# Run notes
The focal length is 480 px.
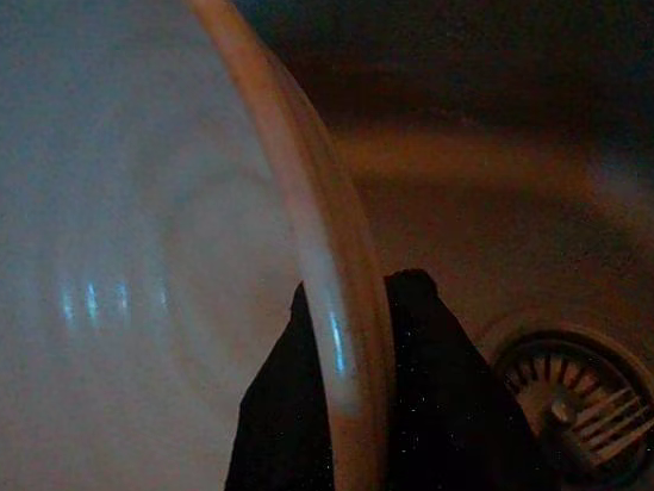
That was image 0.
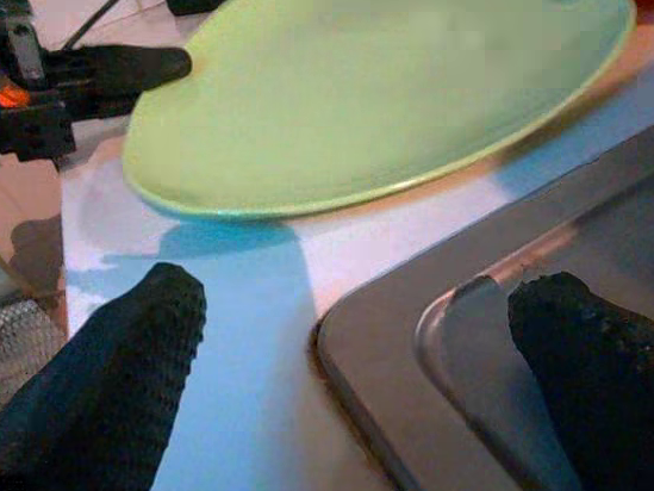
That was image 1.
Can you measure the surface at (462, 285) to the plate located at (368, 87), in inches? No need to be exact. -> 5 in
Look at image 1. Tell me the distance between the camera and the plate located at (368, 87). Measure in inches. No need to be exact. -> 9 in
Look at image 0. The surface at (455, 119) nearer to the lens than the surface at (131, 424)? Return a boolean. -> false
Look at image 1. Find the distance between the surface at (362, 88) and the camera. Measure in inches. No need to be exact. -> 9 in
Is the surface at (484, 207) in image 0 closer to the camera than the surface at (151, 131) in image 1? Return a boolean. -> false
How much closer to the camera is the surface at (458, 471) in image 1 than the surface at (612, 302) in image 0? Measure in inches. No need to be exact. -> 7 in
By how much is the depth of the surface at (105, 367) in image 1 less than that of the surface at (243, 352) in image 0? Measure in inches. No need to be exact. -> 3 in
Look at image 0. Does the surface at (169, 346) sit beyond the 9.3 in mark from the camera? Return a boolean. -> false
